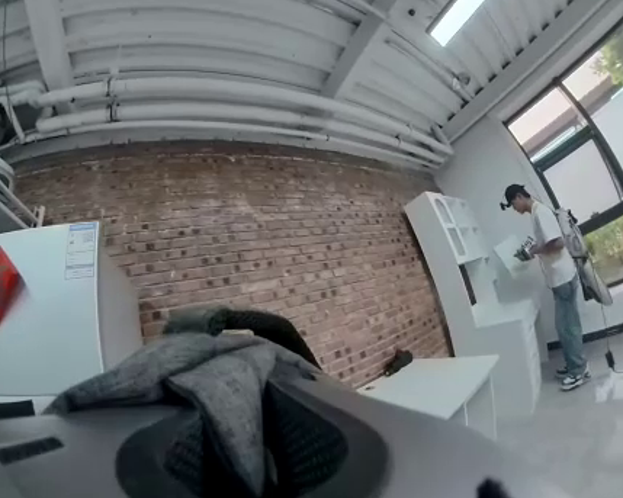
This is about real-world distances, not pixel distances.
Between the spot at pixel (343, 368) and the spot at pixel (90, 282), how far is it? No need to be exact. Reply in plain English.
approx 1.3 m

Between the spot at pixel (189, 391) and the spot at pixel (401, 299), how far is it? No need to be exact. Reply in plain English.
approx 1.8 m

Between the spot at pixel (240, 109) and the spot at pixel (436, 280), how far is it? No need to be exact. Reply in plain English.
approx 2.0 m

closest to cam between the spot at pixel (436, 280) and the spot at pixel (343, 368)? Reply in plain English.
It looks like the spot at pixel (343, 368) is nearer.

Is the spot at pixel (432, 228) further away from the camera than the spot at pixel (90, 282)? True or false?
true

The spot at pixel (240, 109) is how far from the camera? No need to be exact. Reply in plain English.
It's about 1.2 m away.

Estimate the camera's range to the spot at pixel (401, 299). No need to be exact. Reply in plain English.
I'd say 1.6 m.

